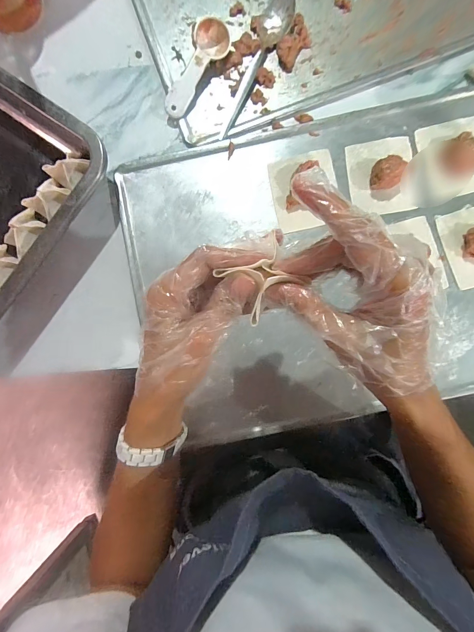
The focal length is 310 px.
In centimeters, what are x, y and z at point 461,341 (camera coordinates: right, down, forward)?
(24.5, 2.8, 33.9)

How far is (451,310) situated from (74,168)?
43.9 centimetres

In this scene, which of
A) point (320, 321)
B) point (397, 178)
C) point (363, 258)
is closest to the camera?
point (363, 258)

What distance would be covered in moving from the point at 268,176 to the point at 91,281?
9.37 inches

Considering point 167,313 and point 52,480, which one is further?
point 52,480

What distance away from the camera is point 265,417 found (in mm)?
339

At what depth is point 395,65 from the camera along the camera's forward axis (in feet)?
1.17

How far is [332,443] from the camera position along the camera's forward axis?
404mm

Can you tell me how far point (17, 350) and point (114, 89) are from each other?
1.076 feet

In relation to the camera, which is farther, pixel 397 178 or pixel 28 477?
pixel 28 477

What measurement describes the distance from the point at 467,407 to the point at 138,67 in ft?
4.70

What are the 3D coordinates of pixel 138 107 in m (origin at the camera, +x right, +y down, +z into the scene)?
(-0.117, -0.249, 0.369)

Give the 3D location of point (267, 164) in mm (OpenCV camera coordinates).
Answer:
(35, -176, 360)

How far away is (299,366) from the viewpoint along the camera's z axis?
0.34 m

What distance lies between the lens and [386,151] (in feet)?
1.14

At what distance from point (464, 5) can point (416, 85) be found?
0.11 metres

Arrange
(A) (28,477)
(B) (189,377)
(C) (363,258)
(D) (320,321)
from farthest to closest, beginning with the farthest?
(A) (28,477)
(B) (189,377)
(D) (320,321)
(C) (363,258)

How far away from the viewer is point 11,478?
1002 mm

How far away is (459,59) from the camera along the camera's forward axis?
35.6 centimetres

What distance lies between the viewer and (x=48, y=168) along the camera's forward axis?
340 mm

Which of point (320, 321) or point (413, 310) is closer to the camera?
point (413, 310)

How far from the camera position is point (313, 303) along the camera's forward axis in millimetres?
193

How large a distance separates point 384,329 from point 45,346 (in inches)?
14.05
